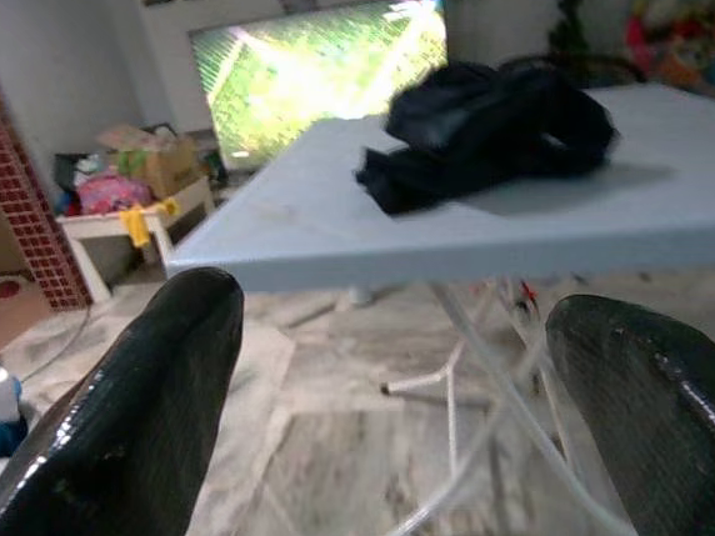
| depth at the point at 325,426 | 1.313 m |
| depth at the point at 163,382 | 0.064 m |
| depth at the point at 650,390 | 0.069 m |
